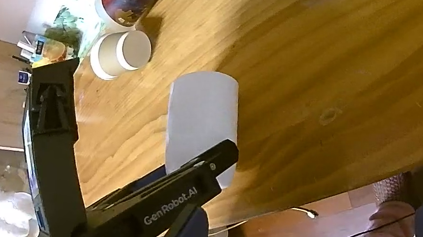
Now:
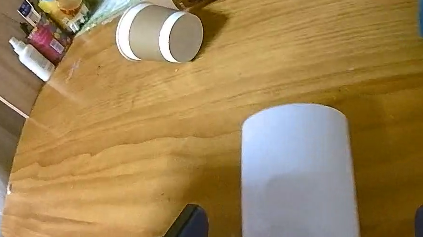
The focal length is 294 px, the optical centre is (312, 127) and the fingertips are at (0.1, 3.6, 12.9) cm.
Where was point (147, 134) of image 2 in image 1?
[139, 125]
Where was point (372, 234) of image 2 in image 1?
[267, 145]
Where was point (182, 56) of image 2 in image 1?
[140, 62]
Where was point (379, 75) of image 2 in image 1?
[258, 22]
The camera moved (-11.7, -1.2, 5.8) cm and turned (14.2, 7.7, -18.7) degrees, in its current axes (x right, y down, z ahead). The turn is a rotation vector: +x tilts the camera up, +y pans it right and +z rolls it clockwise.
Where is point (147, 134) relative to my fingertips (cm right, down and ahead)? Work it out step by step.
Match in image 1: (139, 125)
Lens distortion: too large to triangulate
Depth by eye ≈ 25.9 cm
Right of the camera ≈ -16.4 cm
Down from the camera ≈ 0.7 cm
Offset = (right, down, depth) - fingertips = (-16.4, 0.7, 25.9) - (0.1, 3.6, 12.9) = (-16.5, -2.9, 13.0) cm
Between the fingers? no
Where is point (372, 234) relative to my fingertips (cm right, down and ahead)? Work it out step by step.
Match in image 1: (267, 145)
Lens distortion: small
Corrected for the turn = (267, 145) rotated by (-14.2, -7.7, 18.7) degrees = (207, 198)
Parallax in x = 207 - 372 = -165 px
Pixels from centre = 207 - 312 = -105 px
Depth = (focal length × move right - pixels from centre × move ahead) / parallax = (294 × (-11.7) - (-105) × 5.8) / (-165) = (-3439.8 - (-609)) / (-165) = -2830.8 / (-165) = 17.2 cm
Right of the camera ≈ 3.7 cm
Down from the camera ≈ 6.7 cm
Offset = (right, down, depth) - fingertips = (3.7, 6.7, 17.2) - (0.1, 3.6, 12.9) = (3.6, 3.1, 4.3) cm
Between the fingers? no
